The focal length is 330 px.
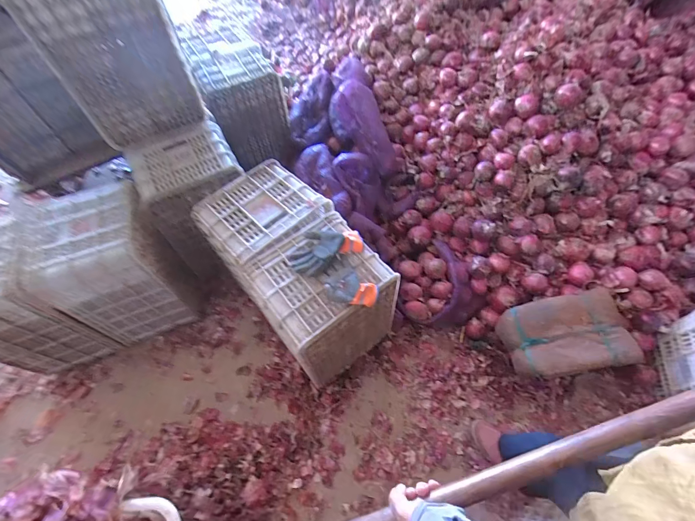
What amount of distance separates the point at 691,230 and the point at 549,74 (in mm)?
814

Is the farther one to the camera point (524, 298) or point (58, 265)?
point (524, 298)

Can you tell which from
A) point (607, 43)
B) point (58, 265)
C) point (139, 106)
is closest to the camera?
point (58, 265)

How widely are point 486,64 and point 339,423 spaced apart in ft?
5.211

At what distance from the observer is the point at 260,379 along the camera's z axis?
1.275 m

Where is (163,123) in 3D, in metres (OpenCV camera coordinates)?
(-0.696, -0.516, 1.251)

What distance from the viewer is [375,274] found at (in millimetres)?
913

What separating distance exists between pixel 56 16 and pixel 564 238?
1780 mm

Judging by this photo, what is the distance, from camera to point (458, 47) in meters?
1.573

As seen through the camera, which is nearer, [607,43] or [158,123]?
[158,123]

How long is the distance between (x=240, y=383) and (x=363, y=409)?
0.485m

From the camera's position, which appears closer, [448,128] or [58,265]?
[58,265]

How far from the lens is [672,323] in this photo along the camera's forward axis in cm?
115.1

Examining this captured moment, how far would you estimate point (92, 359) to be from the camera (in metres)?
1.348

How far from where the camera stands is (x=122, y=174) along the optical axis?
7.033 feet

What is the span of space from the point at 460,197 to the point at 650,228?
69.5 centimetres

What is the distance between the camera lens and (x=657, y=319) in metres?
1.157

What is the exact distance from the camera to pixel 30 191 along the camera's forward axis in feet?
6.045

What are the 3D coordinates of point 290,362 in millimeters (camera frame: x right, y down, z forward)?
(-222, 395, 1282)

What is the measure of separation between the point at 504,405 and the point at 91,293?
1449mm

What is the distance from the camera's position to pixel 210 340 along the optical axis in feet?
4.573

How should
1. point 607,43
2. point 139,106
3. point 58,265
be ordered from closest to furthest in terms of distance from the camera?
point 58,265 → point 139,106 → point 607,43

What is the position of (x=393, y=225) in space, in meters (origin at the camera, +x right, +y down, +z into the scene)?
(0.202, -0.156, 1.458)
